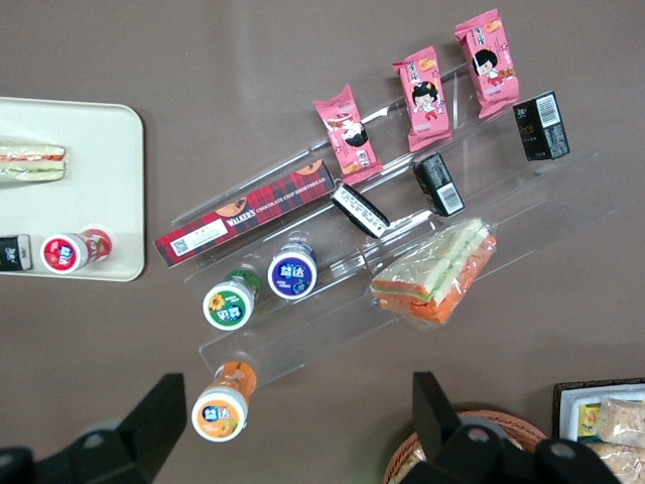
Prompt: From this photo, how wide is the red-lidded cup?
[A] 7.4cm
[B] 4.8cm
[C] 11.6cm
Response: B

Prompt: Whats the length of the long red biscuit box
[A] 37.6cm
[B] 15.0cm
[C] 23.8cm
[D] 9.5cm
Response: C

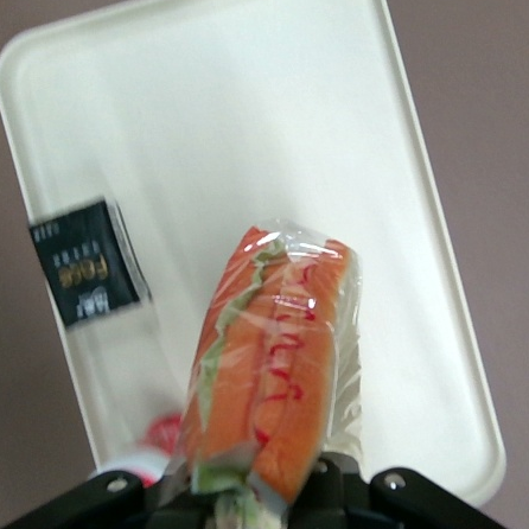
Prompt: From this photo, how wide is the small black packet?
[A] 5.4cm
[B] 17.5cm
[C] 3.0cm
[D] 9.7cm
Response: A

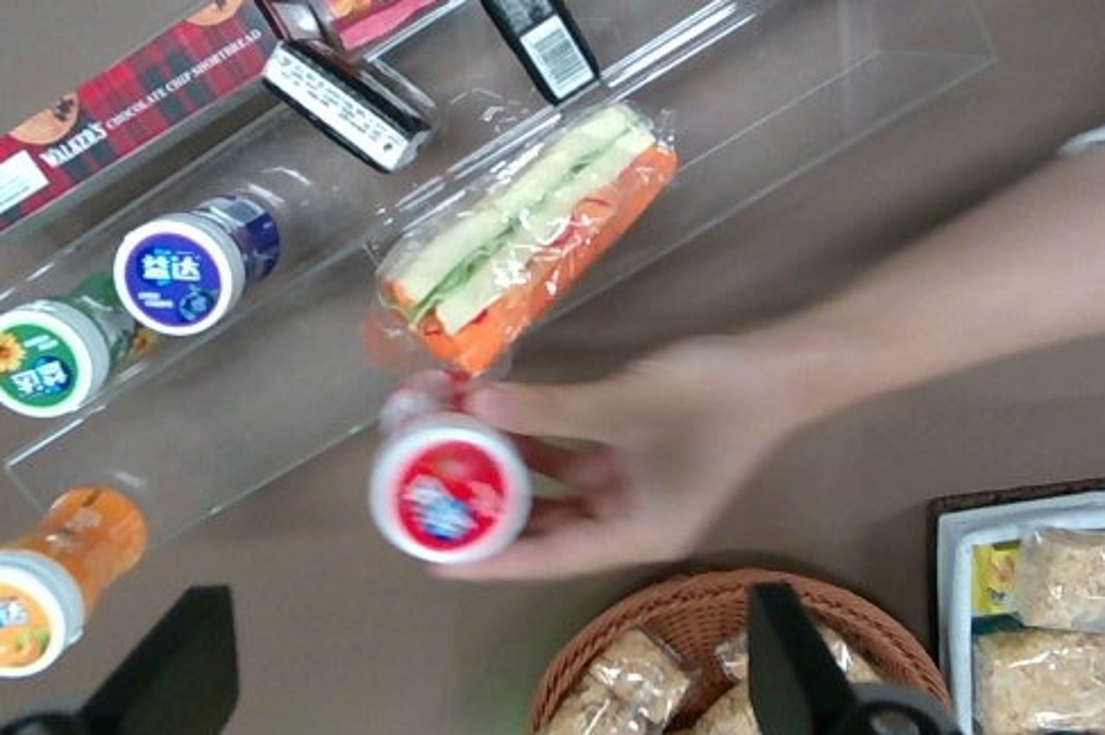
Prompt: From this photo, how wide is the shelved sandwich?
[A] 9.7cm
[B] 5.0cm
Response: B

